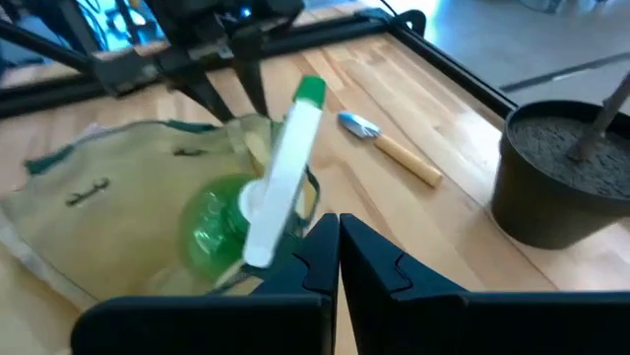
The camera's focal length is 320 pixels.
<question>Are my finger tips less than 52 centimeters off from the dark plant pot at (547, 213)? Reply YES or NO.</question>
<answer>YES</answer>
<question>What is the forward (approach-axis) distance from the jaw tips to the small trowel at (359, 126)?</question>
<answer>approximately 32.4 centimeters</answer>
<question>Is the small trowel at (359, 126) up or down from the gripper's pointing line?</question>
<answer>down</answer>
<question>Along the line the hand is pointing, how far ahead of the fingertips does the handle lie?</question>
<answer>approximately 24.8 centimeters</answer>
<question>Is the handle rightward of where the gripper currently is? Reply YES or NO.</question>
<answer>YES</answer>
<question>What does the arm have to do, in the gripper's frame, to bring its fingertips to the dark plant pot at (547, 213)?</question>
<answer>right 17.9 centimeters, down 6.3 centimeters and forward 13.5 centimeters</answer>
